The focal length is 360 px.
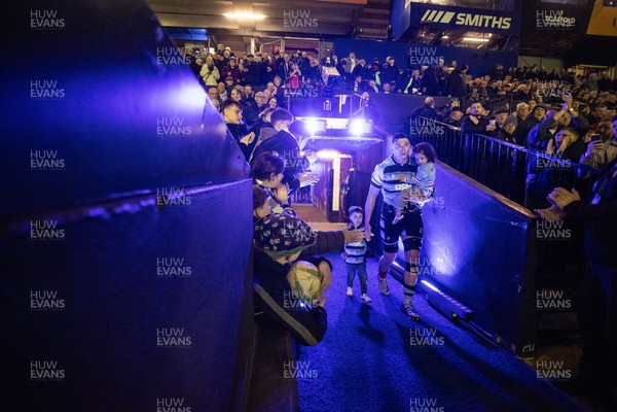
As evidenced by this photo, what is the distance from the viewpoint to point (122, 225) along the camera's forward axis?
26.2 inches

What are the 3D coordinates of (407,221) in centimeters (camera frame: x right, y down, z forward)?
(137, 22, 498)

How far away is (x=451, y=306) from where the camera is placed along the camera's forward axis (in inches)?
186

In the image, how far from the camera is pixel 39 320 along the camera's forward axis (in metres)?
0.44

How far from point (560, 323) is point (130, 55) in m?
5.29

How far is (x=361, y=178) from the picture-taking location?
7.41 meters

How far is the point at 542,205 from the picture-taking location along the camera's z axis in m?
5.14

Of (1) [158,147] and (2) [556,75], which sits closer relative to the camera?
(1) [158,147]

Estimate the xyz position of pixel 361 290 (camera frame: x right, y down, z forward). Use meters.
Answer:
(0.79, 1.27, 5.37)

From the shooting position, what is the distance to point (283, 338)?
316 cm

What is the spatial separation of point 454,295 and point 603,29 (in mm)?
28169

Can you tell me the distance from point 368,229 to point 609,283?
2879 millimetres

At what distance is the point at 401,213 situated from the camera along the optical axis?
5.02 metres

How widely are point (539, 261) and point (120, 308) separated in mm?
4141

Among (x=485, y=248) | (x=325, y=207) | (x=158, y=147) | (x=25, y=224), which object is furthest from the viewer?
(x=325, y=207)

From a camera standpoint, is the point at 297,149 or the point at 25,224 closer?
the point at 25,224

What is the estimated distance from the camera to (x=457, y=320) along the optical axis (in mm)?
4625

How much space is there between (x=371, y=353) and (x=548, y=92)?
55.3 feet

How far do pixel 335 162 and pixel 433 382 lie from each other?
6.59m

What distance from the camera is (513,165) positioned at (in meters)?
5.48

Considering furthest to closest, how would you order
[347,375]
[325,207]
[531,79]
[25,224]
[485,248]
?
[531,79] > [325,207] > [485,248] > [347,375] > [25,224]

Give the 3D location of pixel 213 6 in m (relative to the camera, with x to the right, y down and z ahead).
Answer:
(-4.37, -9.14, 16.53)

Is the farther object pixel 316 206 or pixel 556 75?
pixel 556 75
